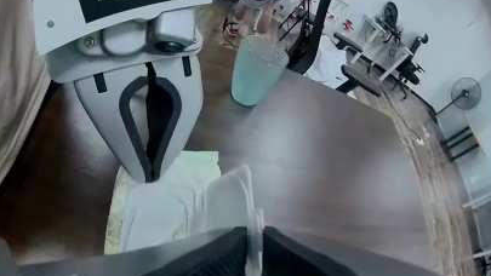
| measured depth of the cup at (261, 63) | 24.9 centimeters |
| physical length of the cup at (261, 63) | 11.5 centimeters |
| the cup at (261, 63) grip opening | 6.7 centimeters |
